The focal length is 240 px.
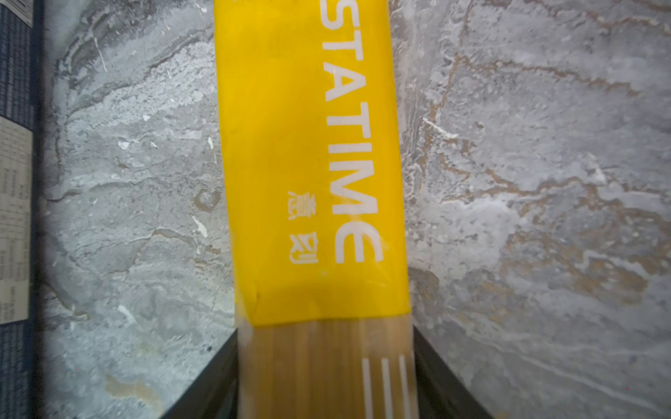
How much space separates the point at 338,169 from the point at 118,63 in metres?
0.162

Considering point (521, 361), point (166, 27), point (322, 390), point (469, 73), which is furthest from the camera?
point (166, 27)

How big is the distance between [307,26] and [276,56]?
0.62 inches

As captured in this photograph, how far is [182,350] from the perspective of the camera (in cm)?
11.1

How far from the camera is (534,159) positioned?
0.101m

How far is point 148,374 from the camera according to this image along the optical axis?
0.365ft

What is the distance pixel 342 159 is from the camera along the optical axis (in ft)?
0.258

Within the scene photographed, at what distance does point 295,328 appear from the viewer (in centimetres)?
6.9

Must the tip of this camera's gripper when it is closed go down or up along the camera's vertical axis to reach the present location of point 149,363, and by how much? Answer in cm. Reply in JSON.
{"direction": "down", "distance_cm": 2.1}

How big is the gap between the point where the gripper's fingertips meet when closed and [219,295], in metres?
0.051

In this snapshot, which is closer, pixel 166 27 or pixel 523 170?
pixel 523 170

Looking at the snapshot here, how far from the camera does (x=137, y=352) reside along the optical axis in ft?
0.373

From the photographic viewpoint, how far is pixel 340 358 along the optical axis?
0.067 meters

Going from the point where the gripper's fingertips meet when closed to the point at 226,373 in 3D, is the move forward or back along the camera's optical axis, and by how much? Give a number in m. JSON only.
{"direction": "back", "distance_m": 0.025}

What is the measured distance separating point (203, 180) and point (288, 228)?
2.89 inches

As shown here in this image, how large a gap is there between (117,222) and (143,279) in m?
0.034

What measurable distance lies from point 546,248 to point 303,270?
0.101 meters

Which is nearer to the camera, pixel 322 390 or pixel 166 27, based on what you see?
pixel 322 390

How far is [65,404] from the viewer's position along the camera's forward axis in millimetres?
115

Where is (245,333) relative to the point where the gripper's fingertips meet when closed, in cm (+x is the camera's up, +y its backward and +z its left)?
(1.4, 2.3, 2.1)

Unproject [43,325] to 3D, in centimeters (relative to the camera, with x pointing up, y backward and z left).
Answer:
(-6.0, -12.3, 14.5)

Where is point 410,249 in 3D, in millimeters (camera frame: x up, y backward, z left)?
(-18, -103, -40)

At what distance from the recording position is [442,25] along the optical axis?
0.384 ft

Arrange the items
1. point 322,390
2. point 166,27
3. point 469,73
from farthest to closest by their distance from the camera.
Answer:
1. point 166,27
2. point 469,73
3. point 322,390

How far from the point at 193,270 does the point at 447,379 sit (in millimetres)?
112

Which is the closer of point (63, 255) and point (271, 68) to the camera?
point (271, 68)

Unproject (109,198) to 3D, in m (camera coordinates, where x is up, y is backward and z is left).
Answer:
(0.004, -0.130, 0.116)
